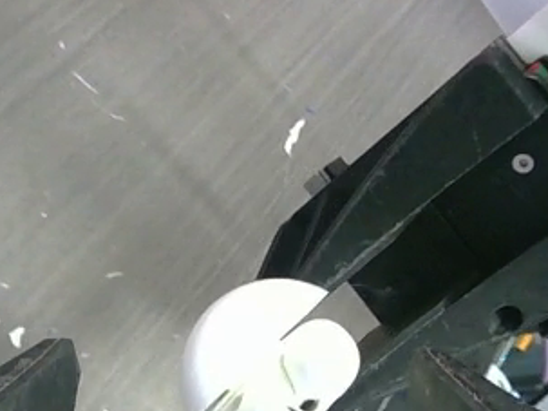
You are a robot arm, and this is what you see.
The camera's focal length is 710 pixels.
Range to the point at x=225, y=335? Measure in inches. Answer in JSON.
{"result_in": 6.5}
If you stretched a string from the point at x=225, y=335 straight to the point at x=18, y=238, how long would it be? Measure in inches. Answer in JSON.
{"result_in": 9.5}
Depth-wise, how much farther is the point at x=292, y=9 than the point at x=156, y=230? Measure in inches. Answer in JSON.
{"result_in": 4.4}
How far from the camera would you say the point at x=120, y=323 is? Measure in inches. Answer in JSON.
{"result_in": 15.4}
Depth to the point at x=18, y=238, please. Measure in inches. Answer in JSON.
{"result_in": 14.6}
Which is closer to where the photo was taken from, the point at x=315, y=22 or the point at x=143, y=382? Answer in JSON.
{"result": "point at x=143, y=382"}
